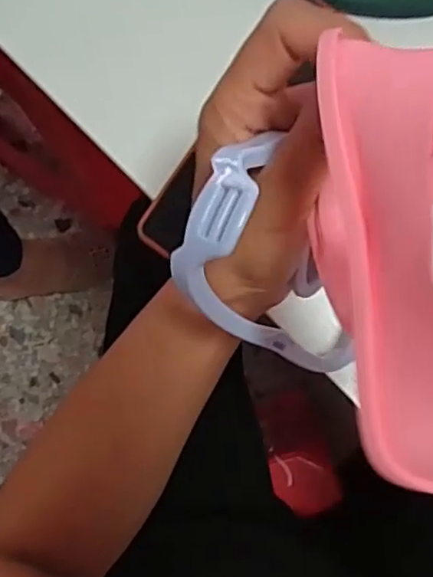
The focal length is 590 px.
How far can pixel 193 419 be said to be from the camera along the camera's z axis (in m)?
0.312

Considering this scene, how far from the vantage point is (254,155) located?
22.2cm

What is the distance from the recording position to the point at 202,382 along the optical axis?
0.293 m

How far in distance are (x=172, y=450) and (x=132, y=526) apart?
0.188 ft

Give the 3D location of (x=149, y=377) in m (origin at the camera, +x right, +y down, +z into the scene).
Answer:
(-0.031, 0.044, 0.280)

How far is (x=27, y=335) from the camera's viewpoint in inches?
45.63

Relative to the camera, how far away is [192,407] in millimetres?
300

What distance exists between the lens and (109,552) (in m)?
0.323

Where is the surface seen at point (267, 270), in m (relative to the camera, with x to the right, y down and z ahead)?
(0.021, -0.004, 0.241)

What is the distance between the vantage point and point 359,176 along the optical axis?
17.7 cm

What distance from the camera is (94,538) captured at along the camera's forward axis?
313 mm

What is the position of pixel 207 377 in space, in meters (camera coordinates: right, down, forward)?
(-0.004, 0.047, 0.293)

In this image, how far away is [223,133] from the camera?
0.779 feet
